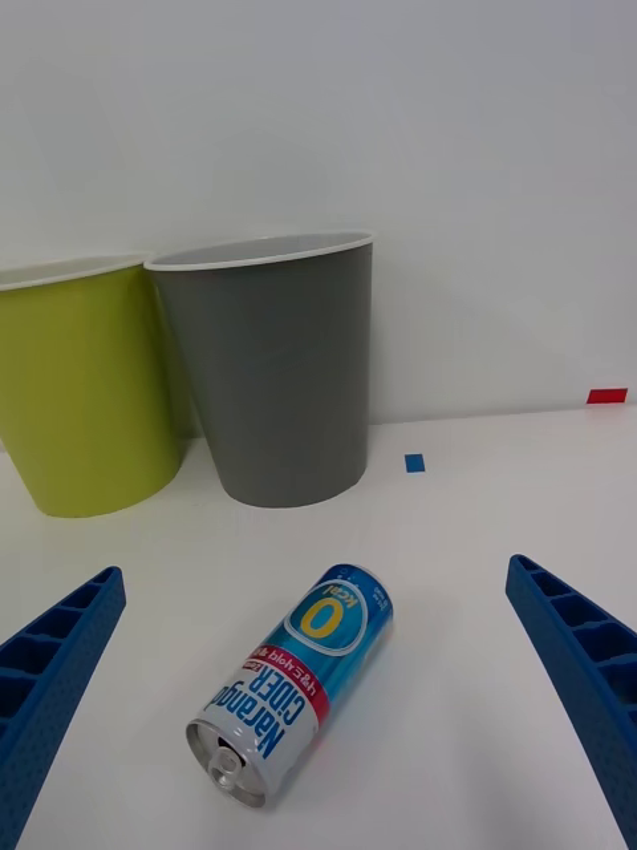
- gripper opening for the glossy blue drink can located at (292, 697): 5.1 centimetres
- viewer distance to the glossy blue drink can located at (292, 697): 25.9 centimetres
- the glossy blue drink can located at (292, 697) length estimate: 13.6 centimetres
